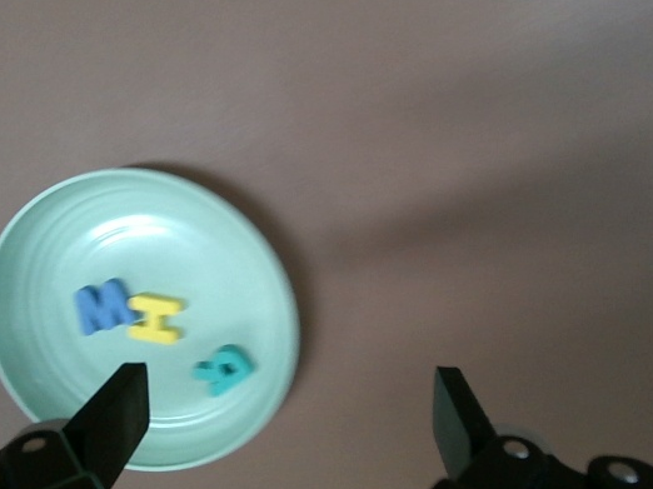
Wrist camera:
Do you know how far the fingertips are from the mint green plate at [24, 265] (inches)?
The gap is 9.3 in.

